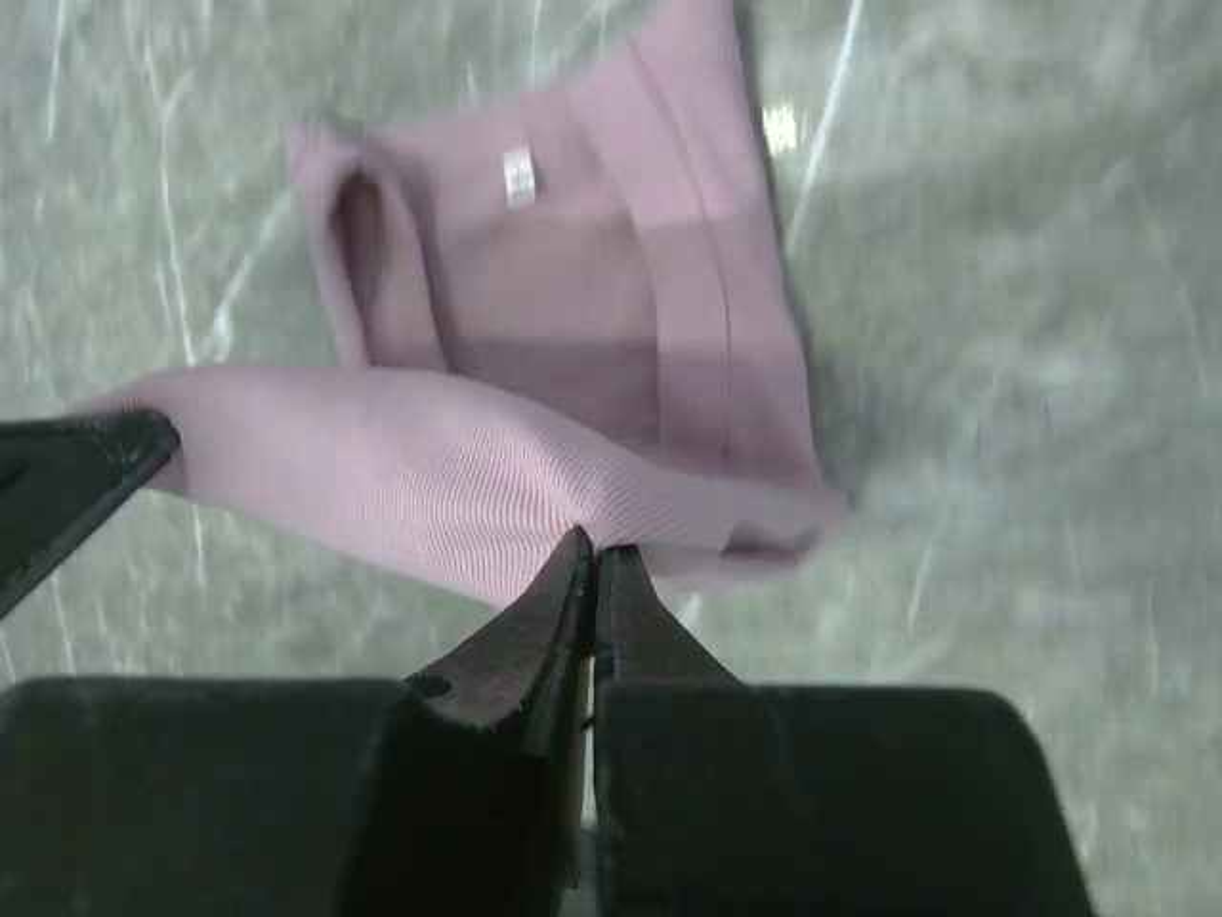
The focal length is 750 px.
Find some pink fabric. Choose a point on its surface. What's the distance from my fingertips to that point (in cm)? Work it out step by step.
Where the fingertips would meet: at (598, 548), depth ≈ 14.9 cm
Pink fabric: at (579, 358), depth ≈ 28.2 cm
Ahead = object depth − fingertip depth = 28.2 − 14.9 = 13.3 cm
Right of the fingertips ≈ -1.2 cm
Down from the fingertips ≈ -5.5 cm
Total distance = √(ahead² + right² + down²) = √(13.3² + (-1.2)² + (-5.5)²) = 14.4 cm
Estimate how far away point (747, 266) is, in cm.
24.4
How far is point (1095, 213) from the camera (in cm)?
21.0
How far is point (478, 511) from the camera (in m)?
0.166
